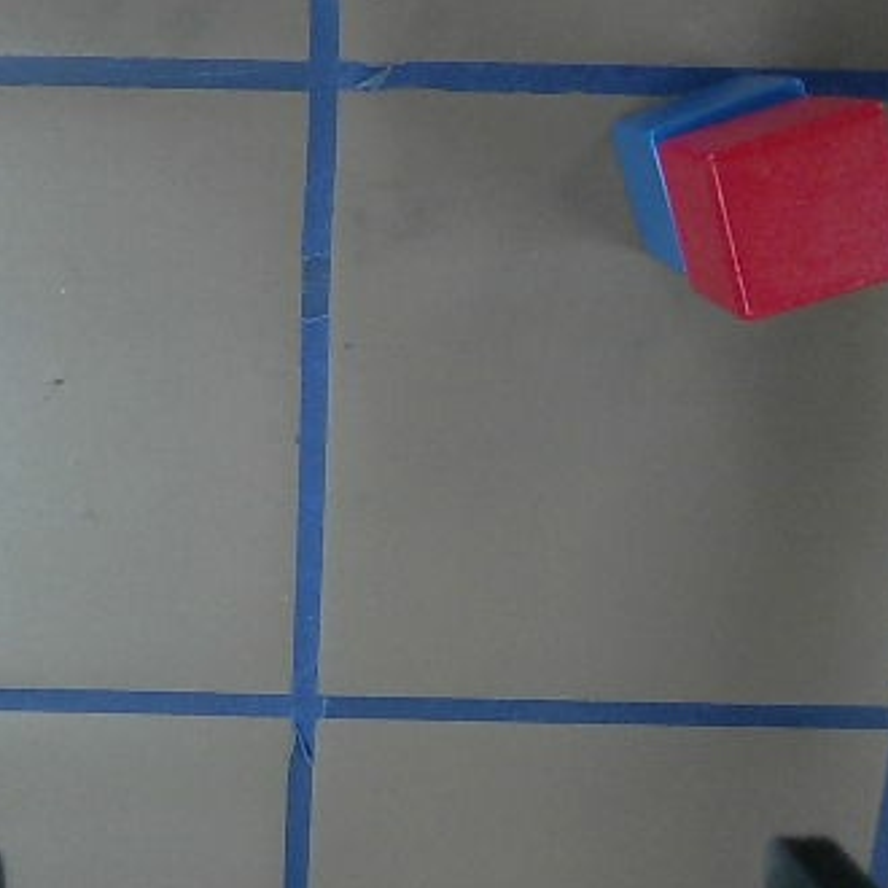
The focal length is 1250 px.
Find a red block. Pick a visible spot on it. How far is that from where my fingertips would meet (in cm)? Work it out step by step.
Where the fingertips would meet: at (377, 873), depth ≈ 16.0 cm
Red block: at (784, 195), depth ≈ 34.2 cm
Ahead = object depth − fingertip depth = 34.2 − 16.0 = 18.2 cm
Right of the fingertips ≈ 12.5 cm
Down from the fingertips ≈ -12.0 cm
Distance = √(ahead² + right² + down²) = √(18.2² + 12.5² + (-12.0)²) = 25.1 cm
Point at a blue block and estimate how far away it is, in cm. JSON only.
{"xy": [738, 98], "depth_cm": 38.5}
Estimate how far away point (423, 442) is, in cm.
46.3
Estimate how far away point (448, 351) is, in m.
0.454
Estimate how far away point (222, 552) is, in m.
0.476
